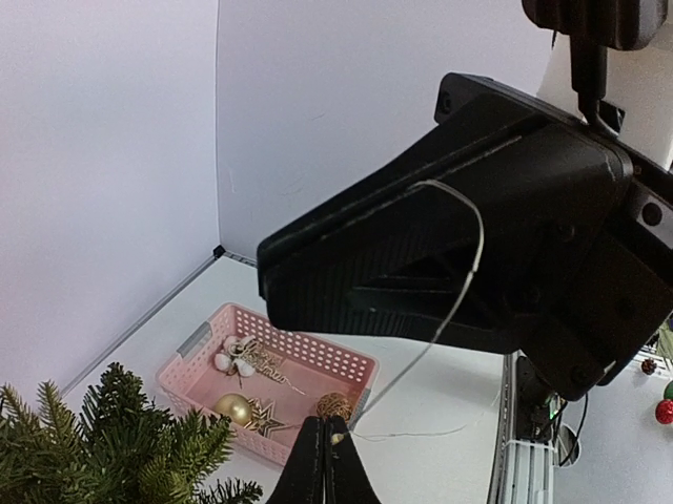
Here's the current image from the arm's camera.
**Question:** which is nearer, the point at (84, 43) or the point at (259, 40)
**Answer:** Should be the point at (84, 43).

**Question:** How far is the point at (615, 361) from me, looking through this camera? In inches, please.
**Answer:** Around 2.9 in.

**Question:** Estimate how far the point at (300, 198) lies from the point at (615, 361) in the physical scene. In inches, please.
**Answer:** Straight line: 28.3 in.

